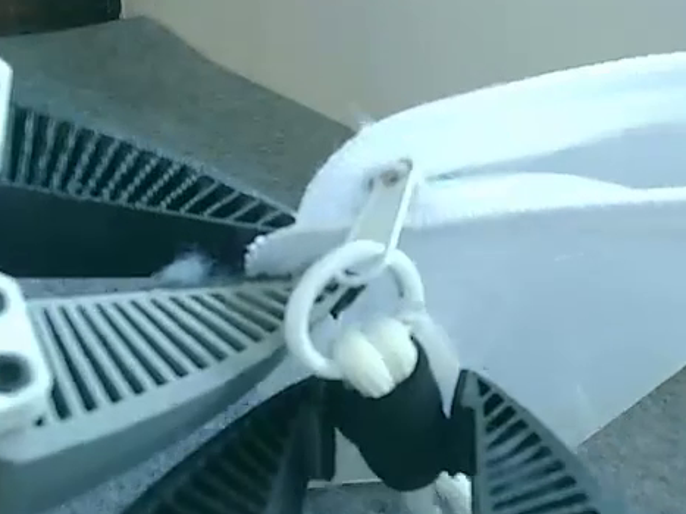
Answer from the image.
Input: Looking at this photo, what's the depth of the black bead at <403, 426>? Give it in cm.
Output: 11.8 centimeters.
Input: From the viewpoint of this shot, is pixel <533, 18> under 20 centimeters away?
Output: Nope.
Input: Estimate the camera's range to pixel <417, 470>. Give it in cm.
Output: 12.6 centimeters.
Input: Which of these is closer to the viewer: pixel <49, 131> or pixel <194, 109>?
Output: Pixel <49, 131>.
